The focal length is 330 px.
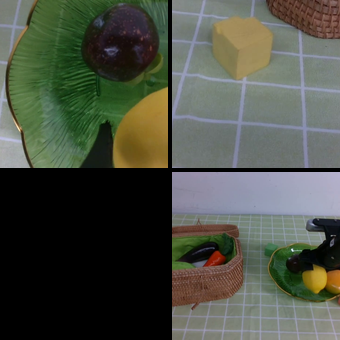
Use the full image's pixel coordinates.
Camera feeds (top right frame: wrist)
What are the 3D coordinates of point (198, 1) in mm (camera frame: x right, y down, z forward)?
(-59, -85, 343)

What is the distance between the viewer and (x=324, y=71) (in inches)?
11.59

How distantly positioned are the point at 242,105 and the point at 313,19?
0.368 ft

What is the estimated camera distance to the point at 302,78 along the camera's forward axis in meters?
0.285

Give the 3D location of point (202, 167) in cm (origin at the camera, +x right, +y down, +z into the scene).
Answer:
(-3.5, 5.4, 22.1)

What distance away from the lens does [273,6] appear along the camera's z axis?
0.333 metres

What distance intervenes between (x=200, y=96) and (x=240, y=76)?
36 mm

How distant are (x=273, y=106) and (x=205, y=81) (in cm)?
5.9

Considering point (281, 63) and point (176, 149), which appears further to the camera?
point (281, 63)

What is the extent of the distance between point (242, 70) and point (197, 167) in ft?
0.273

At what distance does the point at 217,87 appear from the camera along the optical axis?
0.268 metres

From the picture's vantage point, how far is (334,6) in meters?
0.291

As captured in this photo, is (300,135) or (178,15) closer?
(300,135)

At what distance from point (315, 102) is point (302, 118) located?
2.0 centimetres

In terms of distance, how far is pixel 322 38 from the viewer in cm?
32.3

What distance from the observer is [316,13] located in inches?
11.81

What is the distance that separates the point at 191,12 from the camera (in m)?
0.330

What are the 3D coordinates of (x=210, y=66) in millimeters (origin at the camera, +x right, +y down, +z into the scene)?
(-38, -15, 282)

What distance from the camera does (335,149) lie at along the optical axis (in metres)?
0.241

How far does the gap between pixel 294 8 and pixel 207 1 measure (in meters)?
0.094

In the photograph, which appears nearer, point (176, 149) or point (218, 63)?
point (176, 149)
